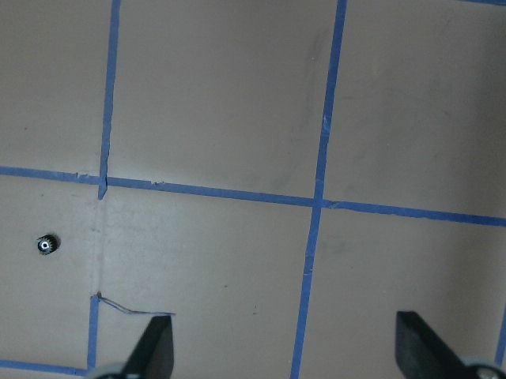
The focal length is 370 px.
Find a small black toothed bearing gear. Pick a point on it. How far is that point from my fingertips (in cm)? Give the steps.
Where the fingertips would meet: at (281, 321), depth: about 16.0 cm
Small black toothed bearing gear: at (48, 244), depth: about 42.4 cm
Ahead = object depth - fingertip depth = 42.4 - 16.0 = 26.4 cm
Right of the fingertips: about -25.0 cm
Down from the fingertips: about 0.6 cm
Distance = sqrt(ahead^2 + right^2 + down^2) = sqrt(26.4^2 + (-25.0)^2 + 0.6^2) = 36.4 cm
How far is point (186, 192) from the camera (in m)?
0.420
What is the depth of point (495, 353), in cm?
43.5
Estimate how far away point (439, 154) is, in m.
0.409
